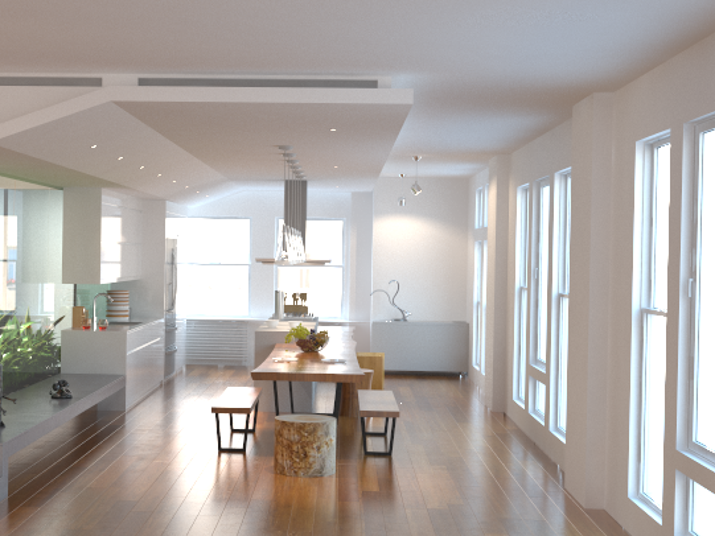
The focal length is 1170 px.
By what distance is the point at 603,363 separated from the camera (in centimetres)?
774

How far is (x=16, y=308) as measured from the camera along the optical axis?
10138mm

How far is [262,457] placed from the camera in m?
9.31

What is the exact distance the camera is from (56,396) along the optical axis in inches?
383

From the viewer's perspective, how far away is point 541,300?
10.8 meters

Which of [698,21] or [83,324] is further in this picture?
[83,324]

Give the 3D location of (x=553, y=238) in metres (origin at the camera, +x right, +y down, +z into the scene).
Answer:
(1.60, -0.24, 9.78)

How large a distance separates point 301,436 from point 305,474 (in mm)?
281

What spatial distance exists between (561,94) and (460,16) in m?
2.65

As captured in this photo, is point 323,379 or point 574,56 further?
point 323,379

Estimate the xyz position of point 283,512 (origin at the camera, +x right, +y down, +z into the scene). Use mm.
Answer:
(-465, 1538, 7334)

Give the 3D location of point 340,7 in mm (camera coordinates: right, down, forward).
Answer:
(-76, -1135, 5109)

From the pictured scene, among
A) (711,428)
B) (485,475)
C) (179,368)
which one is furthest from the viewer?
(179,368)

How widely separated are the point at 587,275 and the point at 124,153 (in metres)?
3.78

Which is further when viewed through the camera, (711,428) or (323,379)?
(323,379)

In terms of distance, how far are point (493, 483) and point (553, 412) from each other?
149cm

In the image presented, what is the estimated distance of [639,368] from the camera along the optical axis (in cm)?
712

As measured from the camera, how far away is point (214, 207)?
55.3 ft

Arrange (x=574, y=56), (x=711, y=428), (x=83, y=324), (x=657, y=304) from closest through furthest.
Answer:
1. (x=711, y=428)
2. (x=574, y=56)
3. (x=657, y=304)
4. (x=83, y=324)

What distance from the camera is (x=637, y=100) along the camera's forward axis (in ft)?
23.2

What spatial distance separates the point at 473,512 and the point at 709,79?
318cm

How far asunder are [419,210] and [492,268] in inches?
150

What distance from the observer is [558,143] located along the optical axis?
9624 mm
